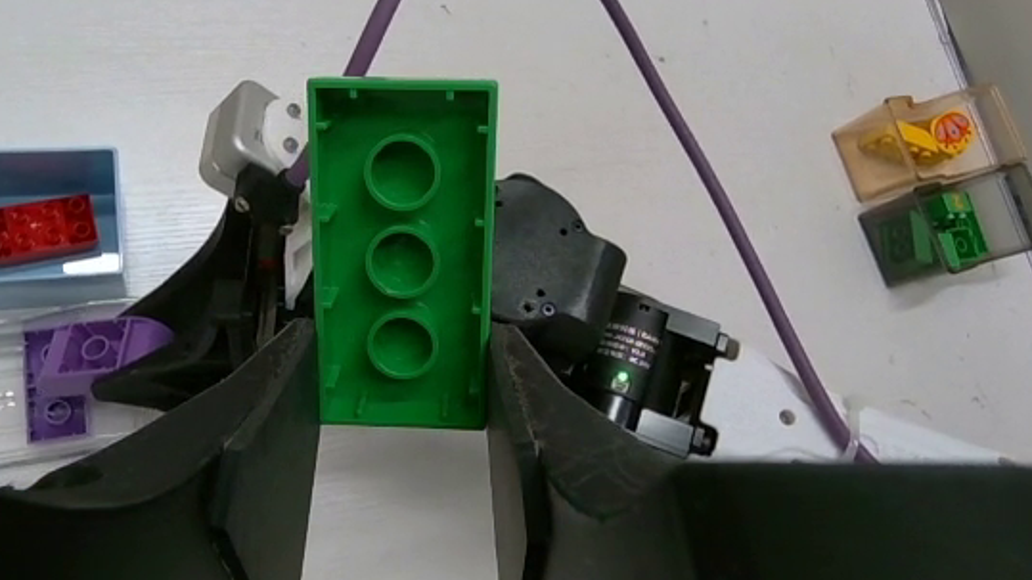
Input: Which is the more distant of the purple block seen at x=87, y=353 and the green block seen at x=401, y=148?
[A] the green block
[B] the purple block
Output: B
Input: open gripper how much for the green block seen at x=401, y=148?
[A] 14 cm
[B] 3 cm
[C] 30 cm
[D] 7 cm
Output: B
Input: Can u tell how long the green block seen at x=401, y=148 is
[A] 3 cm
[B] 2 cm
[C] 1 cm
[D] 6 cm
Output: D
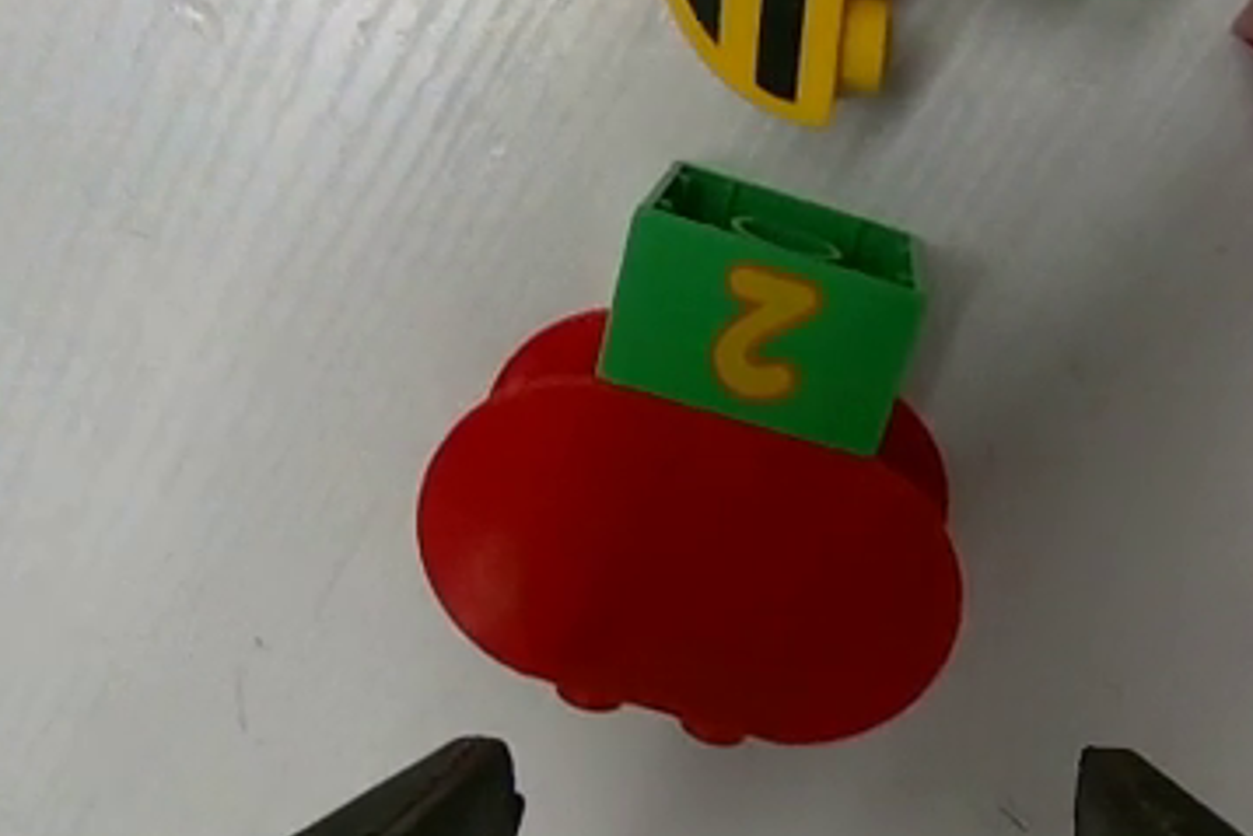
Input: open gripper how much for the green lego seen at x=768, y=309?
[A] 2 cm
[B] 1 cm
[C] 6 cm
[D] 3 cm
Output: D
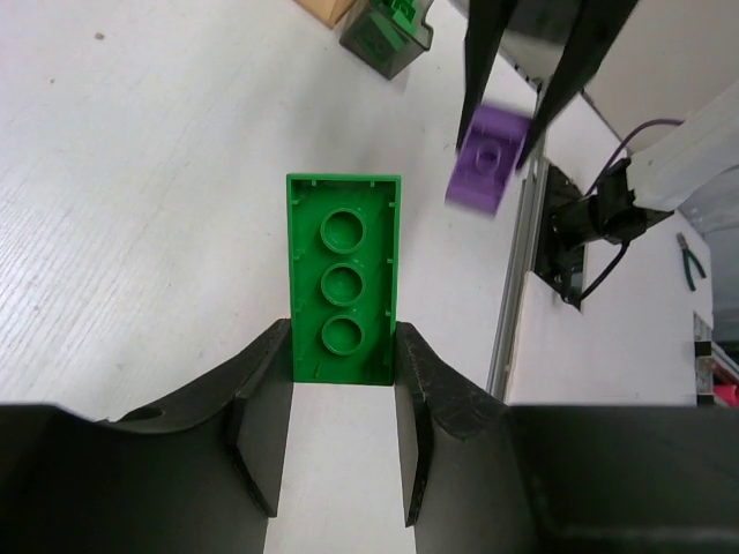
Input: open gripper how much for the purple lego seen at x=497, y=133?
[A] 3 cm
[B] 6 cm
Output: A
